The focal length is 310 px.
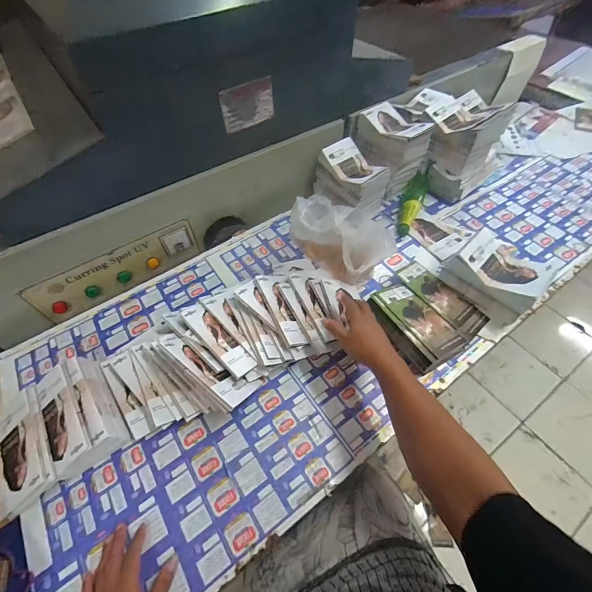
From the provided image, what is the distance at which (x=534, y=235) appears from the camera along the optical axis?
2.804 ft

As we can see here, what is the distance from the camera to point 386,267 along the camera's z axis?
2.529 feet

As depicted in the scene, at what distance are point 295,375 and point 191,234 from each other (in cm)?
46.6

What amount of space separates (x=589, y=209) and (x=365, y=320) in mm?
882

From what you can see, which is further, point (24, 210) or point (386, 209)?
point (386, 209)

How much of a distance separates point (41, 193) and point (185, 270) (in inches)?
12.35

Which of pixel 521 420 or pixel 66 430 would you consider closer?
pixel 66 430

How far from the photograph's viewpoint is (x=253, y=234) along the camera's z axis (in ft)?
2.793

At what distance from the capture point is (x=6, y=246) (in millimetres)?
601

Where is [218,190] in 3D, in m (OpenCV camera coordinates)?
(-0.198, -0.270, 0.801)

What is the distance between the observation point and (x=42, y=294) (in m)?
0.697

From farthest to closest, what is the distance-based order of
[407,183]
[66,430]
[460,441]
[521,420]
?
[521,420], [407,183], [66,430], [460,441]

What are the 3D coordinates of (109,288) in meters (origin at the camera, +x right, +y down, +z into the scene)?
(-0.465, -0.019, 0.781)

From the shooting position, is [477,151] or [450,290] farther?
[477,151]

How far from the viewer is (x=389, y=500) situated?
0.511 metres

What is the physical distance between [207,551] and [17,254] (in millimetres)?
645

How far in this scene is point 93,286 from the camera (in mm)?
754

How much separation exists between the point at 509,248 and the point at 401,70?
58.5 cm

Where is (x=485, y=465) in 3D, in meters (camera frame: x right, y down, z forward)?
(0.218, 0.195, 0.361)

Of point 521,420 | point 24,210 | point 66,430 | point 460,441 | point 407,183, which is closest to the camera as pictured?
point 460,441

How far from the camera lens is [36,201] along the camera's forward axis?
61.5 centimetres

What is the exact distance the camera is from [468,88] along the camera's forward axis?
1.175 metres

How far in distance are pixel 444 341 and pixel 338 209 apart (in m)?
0.326
